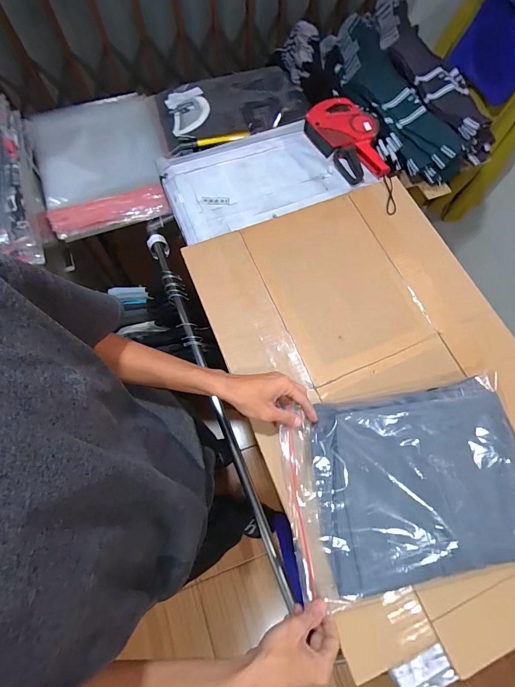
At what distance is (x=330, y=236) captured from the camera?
2.341ft

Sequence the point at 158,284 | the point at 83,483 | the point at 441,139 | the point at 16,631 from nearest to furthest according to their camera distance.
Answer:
the point at 16,631 < the point at 83,483 < the point at 441,139 < the point at 158,284

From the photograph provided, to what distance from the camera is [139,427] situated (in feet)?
1.489

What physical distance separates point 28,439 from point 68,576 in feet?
0.326

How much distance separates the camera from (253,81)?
95.9cm

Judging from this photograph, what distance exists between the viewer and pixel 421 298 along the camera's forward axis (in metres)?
0.685

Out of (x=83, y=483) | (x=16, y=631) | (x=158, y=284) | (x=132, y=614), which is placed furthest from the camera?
(x=158, y=284)

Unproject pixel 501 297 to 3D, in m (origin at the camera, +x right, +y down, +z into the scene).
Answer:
(1.335, -0.254, 1.855)

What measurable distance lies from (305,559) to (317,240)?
56.9 cm

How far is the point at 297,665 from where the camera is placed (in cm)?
40.0

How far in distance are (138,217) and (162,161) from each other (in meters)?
0.143

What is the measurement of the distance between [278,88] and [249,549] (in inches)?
64.35

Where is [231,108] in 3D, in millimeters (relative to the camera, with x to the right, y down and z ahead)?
(-71, -649, 934)

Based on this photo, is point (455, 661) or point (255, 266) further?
point (255, 266)

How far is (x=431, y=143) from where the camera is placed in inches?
35.42

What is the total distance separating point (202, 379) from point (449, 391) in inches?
15.66

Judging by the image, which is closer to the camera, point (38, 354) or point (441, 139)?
point (38, 354)

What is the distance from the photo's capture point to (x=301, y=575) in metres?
0.488

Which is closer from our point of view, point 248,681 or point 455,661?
point 248,681

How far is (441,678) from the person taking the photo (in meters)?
0.471

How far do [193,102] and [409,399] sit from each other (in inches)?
36.24

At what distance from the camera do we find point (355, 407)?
0.555 meters

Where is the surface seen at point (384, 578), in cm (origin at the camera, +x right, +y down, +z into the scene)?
(17.9, 33.0, 48.7)
